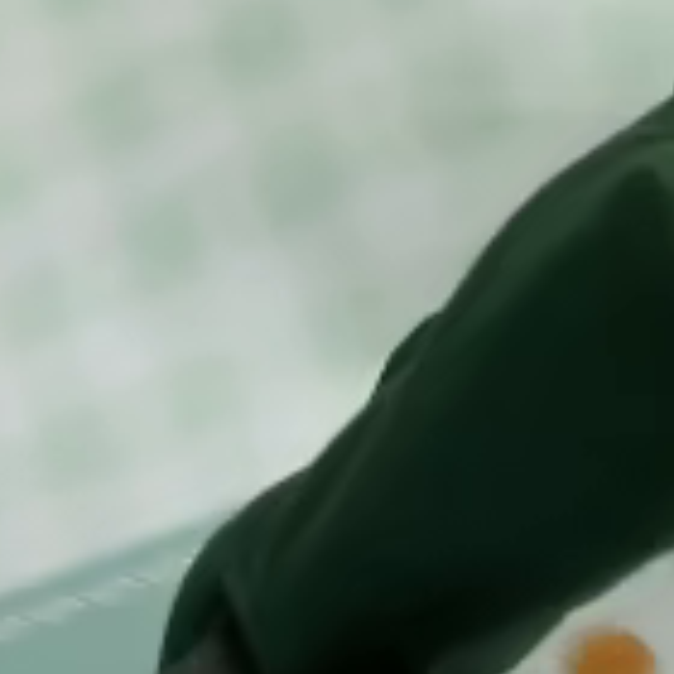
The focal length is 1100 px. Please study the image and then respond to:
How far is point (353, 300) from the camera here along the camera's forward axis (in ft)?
1.77

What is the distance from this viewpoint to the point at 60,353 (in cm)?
58.9

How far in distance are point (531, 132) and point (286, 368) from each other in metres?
0.16

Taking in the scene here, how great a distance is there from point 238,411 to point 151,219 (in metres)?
0.11

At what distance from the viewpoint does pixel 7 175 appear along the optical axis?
1.969ft

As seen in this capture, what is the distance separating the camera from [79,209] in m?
0.59

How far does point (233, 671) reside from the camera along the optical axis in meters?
0.16

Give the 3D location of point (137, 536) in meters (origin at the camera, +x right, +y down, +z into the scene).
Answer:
(-0.106, 0.106, 0.574)

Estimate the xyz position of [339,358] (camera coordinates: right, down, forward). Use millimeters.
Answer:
(1, 11, 542)

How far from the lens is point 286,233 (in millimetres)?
553

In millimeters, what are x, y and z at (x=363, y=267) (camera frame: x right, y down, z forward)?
(13, -34, 540)

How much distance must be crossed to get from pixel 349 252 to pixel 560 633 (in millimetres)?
206

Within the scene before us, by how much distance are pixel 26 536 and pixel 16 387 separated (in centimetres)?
8.3

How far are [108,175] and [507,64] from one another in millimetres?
211

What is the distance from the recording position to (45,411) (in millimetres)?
591

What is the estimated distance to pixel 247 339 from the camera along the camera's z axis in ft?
1.83

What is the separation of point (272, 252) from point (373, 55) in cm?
10.6

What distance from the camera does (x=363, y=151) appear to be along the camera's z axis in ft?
1.78
